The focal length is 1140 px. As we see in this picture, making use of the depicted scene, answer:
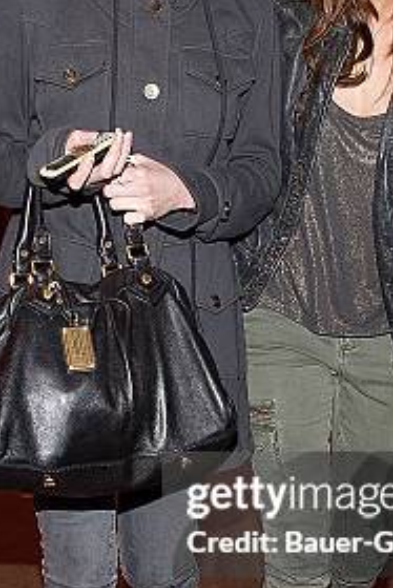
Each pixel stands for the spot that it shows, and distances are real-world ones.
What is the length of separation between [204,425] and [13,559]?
1.90m

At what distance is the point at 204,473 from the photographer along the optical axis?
7.28 ft

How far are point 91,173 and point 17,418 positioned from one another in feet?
1.40

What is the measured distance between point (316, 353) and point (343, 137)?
477mm

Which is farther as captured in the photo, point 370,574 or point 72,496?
point 370,574

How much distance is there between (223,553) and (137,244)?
211cm

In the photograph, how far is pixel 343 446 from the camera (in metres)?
2.62

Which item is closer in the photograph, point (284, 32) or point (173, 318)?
point (173, 318)

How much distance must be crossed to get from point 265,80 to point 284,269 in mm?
445

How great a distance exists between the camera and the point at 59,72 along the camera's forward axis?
209cm

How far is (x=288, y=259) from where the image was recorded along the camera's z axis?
8.19 feet

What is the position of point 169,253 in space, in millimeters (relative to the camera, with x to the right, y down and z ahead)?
(-52, -79, 2208)

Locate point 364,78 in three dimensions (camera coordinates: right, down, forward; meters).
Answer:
(0.36, -0.46, 2.43)

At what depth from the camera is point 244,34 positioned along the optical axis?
2.24 metres

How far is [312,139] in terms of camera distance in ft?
7.87

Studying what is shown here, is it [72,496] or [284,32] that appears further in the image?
[284,32]

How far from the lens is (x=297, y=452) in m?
2.53

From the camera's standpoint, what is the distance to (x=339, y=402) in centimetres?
258

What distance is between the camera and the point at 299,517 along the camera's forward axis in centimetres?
248

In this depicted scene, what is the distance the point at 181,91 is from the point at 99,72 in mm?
161

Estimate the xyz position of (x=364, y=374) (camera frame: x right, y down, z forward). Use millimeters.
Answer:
(375, 181, 2537)
